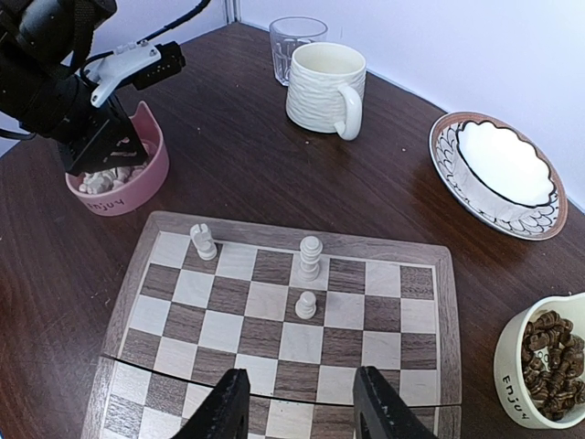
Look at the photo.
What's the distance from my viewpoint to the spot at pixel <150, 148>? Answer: roughly 34.3 cm
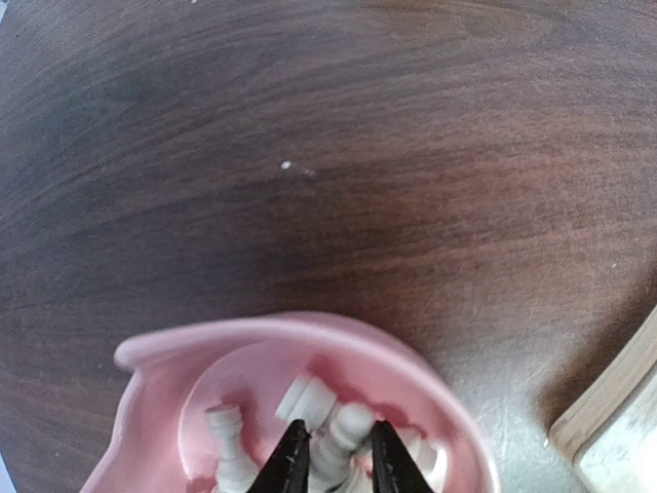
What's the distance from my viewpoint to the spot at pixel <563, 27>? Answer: roughly 11.1 cm
